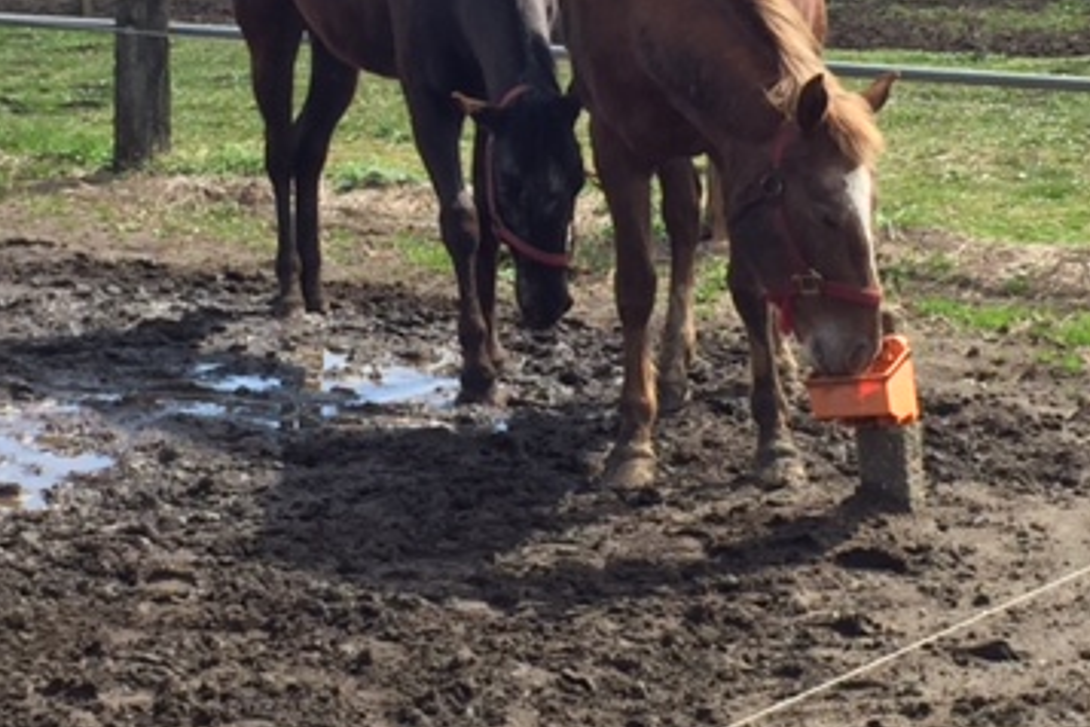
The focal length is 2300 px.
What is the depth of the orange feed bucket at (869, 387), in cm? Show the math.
Edge pixels: (806, 387), (918, 387)
Real size ≈ 22.8 cm
Size in the image = 918 − 806 = 112 px
Depth = focal length × real size / size in the image = 2300 × 22.8 / 112 = 468.2 cm
